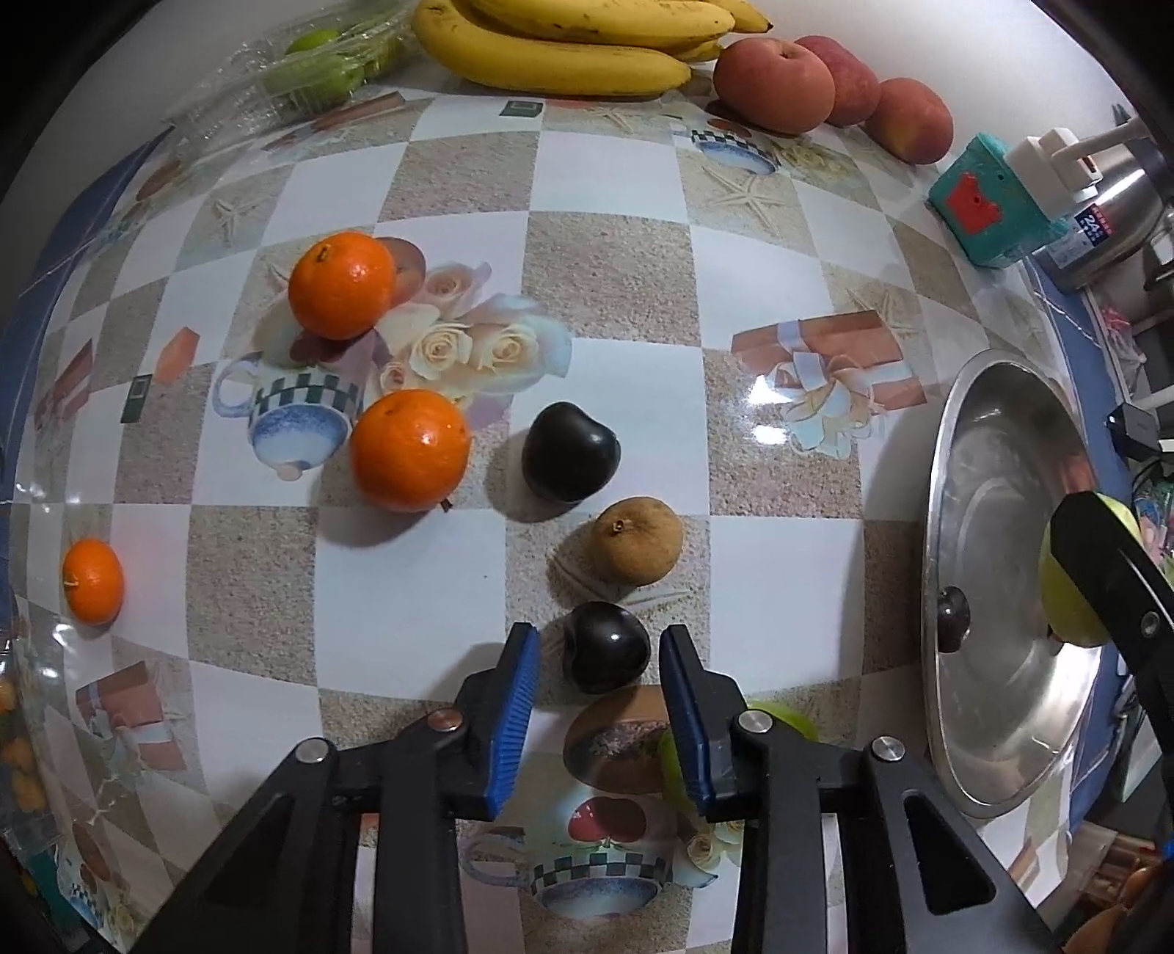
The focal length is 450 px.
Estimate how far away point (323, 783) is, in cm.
5.2
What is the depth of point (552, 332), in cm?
14.7
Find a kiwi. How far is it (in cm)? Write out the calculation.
Location: (637, 538)
Edge pixels: (591, 541), (682, 541)
Span in pixels = 682 - 591 = 91 px
Real span ~ 2.5 cm
Depth = focal length * real span / span in pixels = 450 * 2.5 / 91 = 12.4 cm
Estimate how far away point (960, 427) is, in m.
0.16
